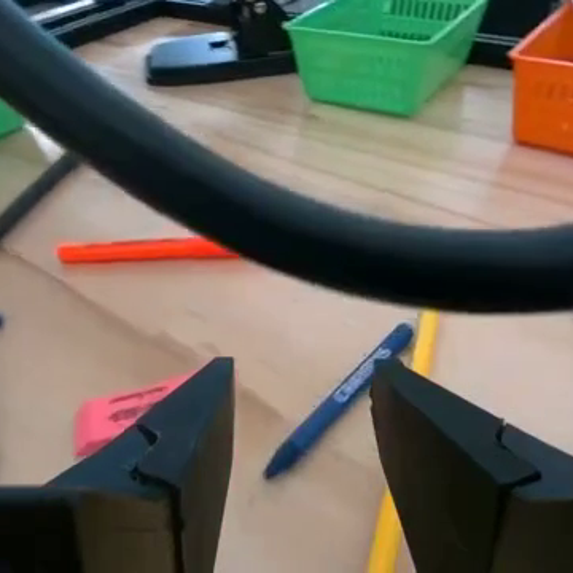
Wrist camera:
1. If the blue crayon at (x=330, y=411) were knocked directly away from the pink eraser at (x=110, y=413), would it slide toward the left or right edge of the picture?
right
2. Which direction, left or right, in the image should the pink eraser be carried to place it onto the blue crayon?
right
